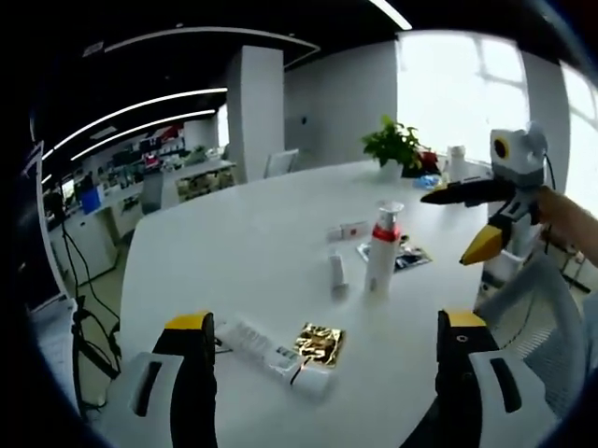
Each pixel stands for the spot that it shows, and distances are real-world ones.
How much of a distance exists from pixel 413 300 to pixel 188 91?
511.9 cm

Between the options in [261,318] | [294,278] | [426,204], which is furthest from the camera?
[426,204]

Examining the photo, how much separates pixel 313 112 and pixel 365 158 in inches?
47.07

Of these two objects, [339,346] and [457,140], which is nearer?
[339,346]

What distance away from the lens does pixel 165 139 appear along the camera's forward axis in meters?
4.180

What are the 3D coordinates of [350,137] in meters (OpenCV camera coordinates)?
(0.461, -1.326, 2.601)

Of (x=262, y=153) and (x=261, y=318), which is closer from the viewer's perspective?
(x=261, y=318)

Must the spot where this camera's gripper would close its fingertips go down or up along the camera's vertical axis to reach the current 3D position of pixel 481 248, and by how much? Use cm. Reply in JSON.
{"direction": "up", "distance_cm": 3.4}

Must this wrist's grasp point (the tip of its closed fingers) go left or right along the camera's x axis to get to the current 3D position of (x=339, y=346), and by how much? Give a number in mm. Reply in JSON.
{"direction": "right", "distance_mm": 32}

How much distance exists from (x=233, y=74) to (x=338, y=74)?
5.063 ft

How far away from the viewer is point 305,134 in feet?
10.174

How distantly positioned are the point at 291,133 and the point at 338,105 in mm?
1130

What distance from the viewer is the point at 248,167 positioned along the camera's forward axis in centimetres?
255.5

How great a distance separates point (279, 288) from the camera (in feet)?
1.153

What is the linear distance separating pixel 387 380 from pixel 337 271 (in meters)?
0.209

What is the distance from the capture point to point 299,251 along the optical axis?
460 mm

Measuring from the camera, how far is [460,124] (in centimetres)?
159.3

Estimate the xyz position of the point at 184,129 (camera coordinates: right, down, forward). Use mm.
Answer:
(-4097, -3081, 4433)

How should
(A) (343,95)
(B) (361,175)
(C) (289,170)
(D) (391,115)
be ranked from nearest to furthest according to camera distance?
1. (B) (361,175)
2. (C) (289,170)
3. (D) (391,115)
4. (A) (343,95)

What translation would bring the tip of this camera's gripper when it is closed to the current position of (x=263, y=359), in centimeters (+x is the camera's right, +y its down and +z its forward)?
(-6.5, 11.0, 7.7)

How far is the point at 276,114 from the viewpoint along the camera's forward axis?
246.9 centimetres

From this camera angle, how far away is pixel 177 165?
3.922 m

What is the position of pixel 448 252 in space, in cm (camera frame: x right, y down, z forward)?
(33.0, 5.7, 42.7)

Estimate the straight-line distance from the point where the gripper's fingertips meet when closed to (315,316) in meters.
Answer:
0.190

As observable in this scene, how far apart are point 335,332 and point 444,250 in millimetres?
358

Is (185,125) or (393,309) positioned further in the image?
(185,125)

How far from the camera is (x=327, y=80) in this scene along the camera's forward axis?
2407 mm
